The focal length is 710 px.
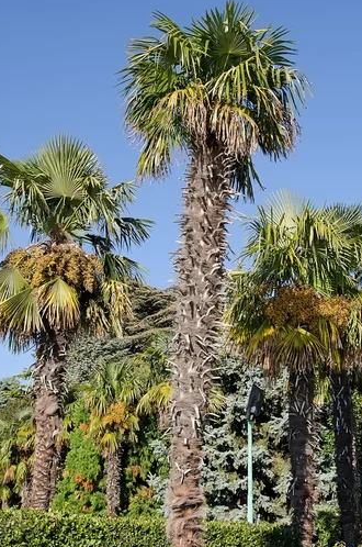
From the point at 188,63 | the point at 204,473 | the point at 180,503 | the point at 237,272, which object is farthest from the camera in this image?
the point at 204,473

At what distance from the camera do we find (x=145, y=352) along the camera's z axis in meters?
22.4

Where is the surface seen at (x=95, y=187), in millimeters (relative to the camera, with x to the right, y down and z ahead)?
(-1323, -1339, 11078)

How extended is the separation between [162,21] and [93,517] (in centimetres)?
576

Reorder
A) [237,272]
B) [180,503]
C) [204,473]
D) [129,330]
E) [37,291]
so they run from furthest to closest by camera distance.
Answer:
[129,330]
[204,473]
[237,272]
[37,291]
[180,503]

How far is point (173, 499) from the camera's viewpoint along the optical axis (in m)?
6.01

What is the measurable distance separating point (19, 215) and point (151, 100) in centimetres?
410

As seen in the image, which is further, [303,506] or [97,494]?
[97,494]

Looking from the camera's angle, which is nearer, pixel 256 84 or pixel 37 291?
pixel 256 84

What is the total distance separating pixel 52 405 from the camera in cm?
1006

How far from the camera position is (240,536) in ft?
37.3

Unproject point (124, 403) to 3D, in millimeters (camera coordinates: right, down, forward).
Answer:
(-1609, 3703, 20125)

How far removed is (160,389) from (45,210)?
8.74 m

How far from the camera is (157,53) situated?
7.26 m

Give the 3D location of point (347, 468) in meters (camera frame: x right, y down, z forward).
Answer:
(3.18, 3.72, 13.41)

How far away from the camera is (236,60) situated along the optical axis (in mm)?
7228

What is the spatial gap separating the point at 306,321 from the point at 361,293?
6.45ft

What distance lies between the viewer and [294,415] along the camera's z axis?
11.5 m

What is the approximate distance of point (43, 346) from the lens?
1040 cm

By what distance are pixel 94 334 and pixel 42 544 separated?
13.7 feet

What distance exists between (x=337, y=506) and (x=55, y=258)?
1262 centimetres

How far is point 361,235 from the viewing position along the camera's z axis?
12.5 metres
